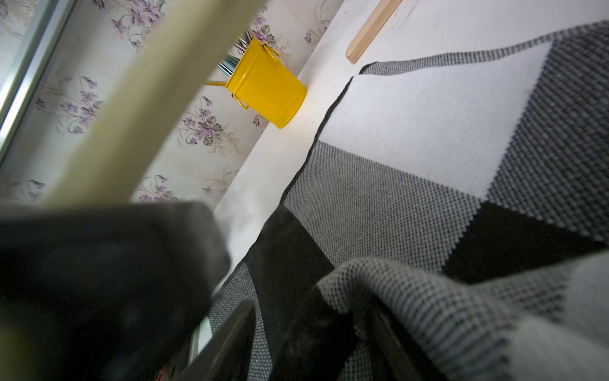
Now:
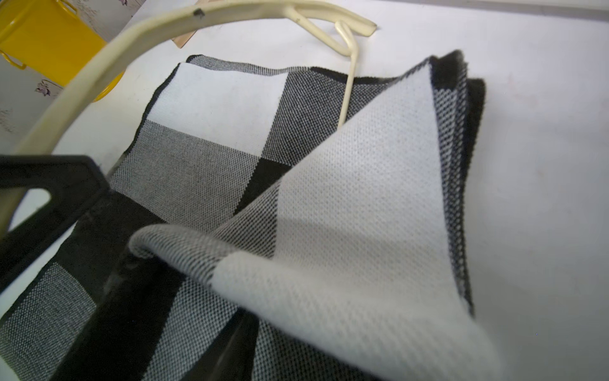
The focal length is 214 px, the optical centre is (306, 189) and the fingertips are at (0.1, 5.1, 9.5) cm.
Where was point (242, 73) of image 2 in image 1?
[437, 69]
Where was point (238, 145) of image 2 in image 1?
[433, 173]
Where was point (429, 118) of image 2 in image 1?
out of view
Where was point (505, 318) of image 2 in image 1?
out of view
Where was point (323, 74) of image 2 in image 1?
out of view
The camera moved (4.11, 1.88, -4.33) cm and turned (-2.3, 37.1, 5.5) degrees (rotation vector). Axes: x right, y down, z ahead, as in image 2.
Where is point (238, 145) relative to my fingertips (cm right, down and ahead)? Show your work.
Match in image 1: (433, 173)
Lens distortion: small
Corrected for the turn = (433, 173) rotated by (2.3, -37.1, -5.5) degrees = (280, 163)
Shift in x = 280 - 238 = 42 px
Pixels from centre = 280 - 306 = -26 px
Depth = (focal length * move right - pixels from centre * move ahead) / shift = (214 * 4.11 - (-26) * (-4.33)) / 42 = (879.54 - 112.58) / 42 = 766.96 / 42 = 18.3 cm
Right of the camera ~ -5.9 cm
Down from the camera ~ -3.5 cm
From the fingertips = (right, down, depth) - fingertips = (-5.9, -3.5, 18.3) - (0.1, 5.1, 9.5) = (-6.0, -8.6, 8.8) cm
Between the fingers? no
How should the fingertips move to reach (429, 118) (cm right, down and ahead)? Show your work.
Match in image 1: out of view, so can't triangulate
Depth by eye ~ 9.6 cm
Right of the camera ~ 5.5 cm
Down from the camera ~ -3.0 cm
From the fingertips = (right, down, depth) - fingertips = (5.5, -3.0, 9.6) - (0.1, 5.1, 9.5) = (5.4, -8.1, 0.1) cm
Between the fingers? no
